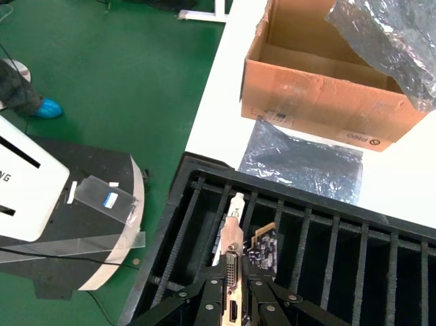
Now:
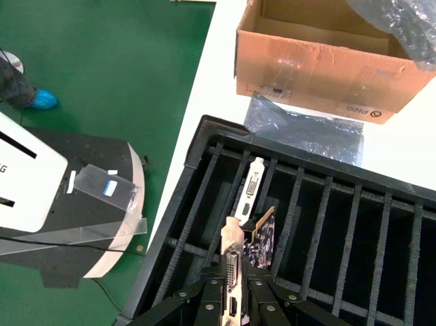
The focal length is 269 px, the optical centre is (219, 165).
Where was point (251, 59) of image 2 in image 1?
[257, 86]
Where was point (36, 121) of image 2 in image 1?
[40, 129]
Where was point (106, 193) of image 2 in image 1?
[106, 205]
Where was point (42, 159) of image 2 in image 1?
[45, 169]
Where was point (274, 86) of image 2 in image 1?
[278, 111]
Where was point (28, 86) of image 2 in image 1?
[35, 95]
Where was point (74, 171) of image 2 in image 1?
[75, 182]
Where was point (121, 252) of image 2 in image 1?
[117, 266]
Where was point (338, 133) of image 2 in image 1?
[338, 160]
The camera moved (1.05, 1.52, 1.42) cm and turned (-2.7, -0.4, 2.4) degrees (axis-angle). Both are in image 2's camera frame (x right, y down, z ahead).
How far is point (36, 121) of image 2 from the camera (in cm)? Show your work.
Match in image 1: (40, 129)
Lens distortion: small
Without the rotation = (40, 129) rotated by (2.7, 0.4, -2.4) degrees = (40, 124)
Shift in x = 40 − 36 = 4 px, too small to triangulate
Estimated depth ≈ 138.7 cm
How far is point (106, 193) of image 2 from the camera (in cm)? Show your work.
Match in image 1: (106, 205)
Lens distortion: small
Without the rotation = (106, 205) rotated by (2.7, 0.4, -2.4) degrees = (110, 197)
Shift in x = 110 − 106 = 4 px, too small to triangulate
Estimated depth ≈ 94.6 cm
